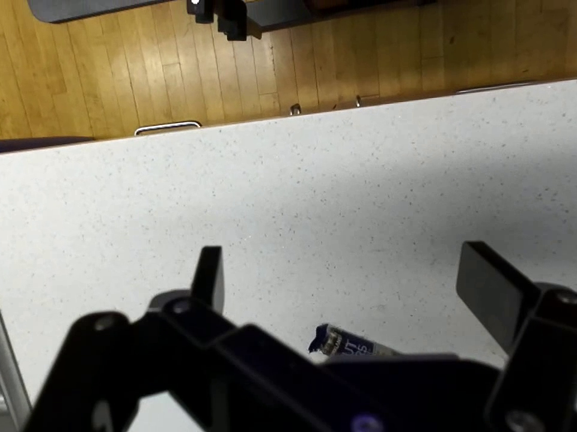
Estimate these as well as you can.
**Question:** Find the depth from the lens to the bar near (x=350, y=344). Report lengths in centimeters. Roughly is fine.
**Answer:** 55 cm.

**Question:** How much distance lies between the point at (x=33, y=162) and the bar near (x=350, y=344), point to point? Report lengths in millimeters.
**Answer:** 466 mm.

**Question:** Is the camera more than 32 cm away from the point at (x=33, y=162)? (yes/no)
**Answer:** Yes.

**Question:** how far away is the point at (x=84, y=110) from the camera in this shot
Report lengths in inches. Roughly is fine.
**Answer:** 66 in.

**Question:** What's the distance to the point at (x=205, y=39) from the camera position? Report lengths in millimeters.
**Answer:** 1488 mm.

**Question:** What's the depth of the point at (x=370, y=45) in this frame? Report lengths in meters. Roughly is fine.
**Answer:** 1.27 m.

